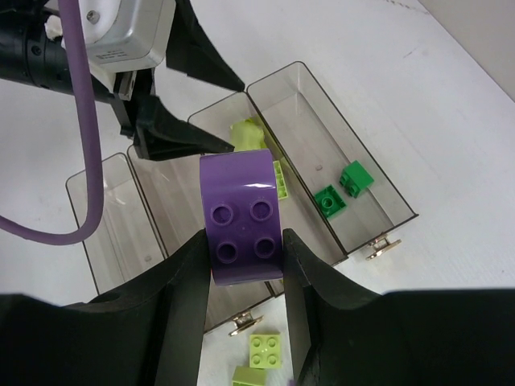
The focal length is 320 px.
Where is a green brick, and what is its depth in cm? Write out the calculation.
Location: (265, 346)
Edge pixels: (250, 352), (280, 351)
Size in the image = sqrt((280 - 250)**2 + (352 - 351)**2) = 30 px
Physical size ~ 3.0 cm
Depth = focal length * physical size / size in the image = 320 * 3.0 / 30 = 32.0 cm
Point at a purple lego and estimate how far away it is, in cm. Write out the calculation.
Location: (238, 189)
Edge pixels: (234, 153), (249, 281)
Size in the image = sqrt((249 - 234)**2 + (281 - 153)**2) = 129 px
Physical size ~ 5.6 cm
Depth = focal length * physical size / size in the image = 320 * 5.6 / 129 = 13.9 cm
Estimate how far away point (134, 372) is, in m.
0.062
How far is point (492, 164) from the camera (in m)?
0.368
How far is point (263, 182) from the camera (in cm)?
12.9
